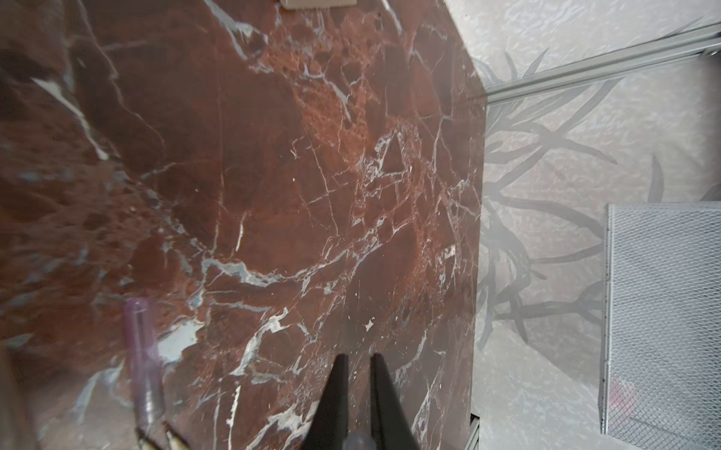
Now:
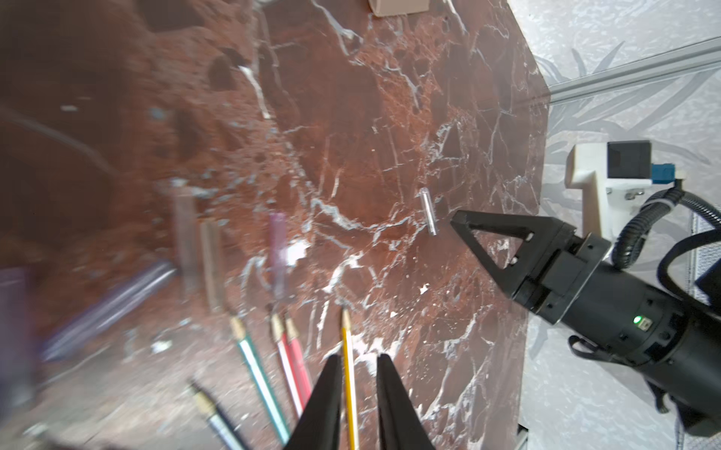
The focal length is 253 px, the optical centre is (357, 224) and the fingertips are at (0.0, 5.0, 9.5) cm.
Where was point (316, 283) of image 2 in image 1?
[218, 371]
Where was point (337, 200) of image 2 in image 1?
[244, 254]
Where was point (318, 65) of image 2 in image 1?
[197, 74]
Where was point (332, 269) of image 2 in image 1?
[243, 344]
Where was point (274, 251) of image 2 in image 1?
[137, 352]
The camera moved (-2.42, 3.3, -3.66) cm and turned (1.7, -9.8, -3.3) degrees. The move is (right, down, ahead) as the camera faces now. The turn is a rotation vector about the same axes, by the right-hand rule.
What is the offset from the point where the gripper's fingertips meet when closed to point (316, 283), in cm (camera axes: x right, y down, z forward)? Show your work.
Same point in image 1: (218, 371)
Lens distortion: small
Without the rotation = (218, 371) rotated by (-1.7, 9.8, 3.3) degrees = (261, 363)
Shift in y = 363 − 283 = 80 px
Pixels from centre = 363 − 224 = 139 px
Depth = (focal length × move down − pixels from centre × move ahead) / shift = (253 × 3.3 − 139 × (-3.66)) / 80 = (834.9 − (-508.74)) / 80 = 1343.64 / 80 = 16.8 cm
Right of the camera ≈ -2.8 cm
Down from the camera ≈ 3.7 cm
Offset = (right, down, depth) − fingertips = (-2.8, 3.7, 16.8) − (0.0, 5.0, 9.5) = (-2.8, -1.3, 7.3) cm
Between the fingers? no
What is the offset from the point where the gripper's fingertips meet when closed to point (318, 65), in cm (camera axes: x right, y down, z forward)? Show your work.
Same point in image 1: (197, 74)
Lens distortion: small
Without the rotation = (197, 74) rotated by (-1.7, 9.8, 3.3) degrees = (262, 89)
Shift in x = 262 − 318 = -56 px
Pixels from centre = 262 − 357 = -95 px
Depth = (focal length × move right − pixels from centre × move ahead) / shift = (253 × (-2.42) − (-95) × (-3.66)) / (-56) = (-612.26 − 347.7) / (-56) = -959.96 / (-56) = 17.1 cm
Right of the camera ≈ -2.7 cm
Down from the camera ≈ -10.1 cm
Offset = (right, down, depth) − fingertips = (-2.7, -10.1, 17.1) − (0.0, 5.0, 9.5) = (-2.7, -15.1, 7.6) cm
Between the fingers? no
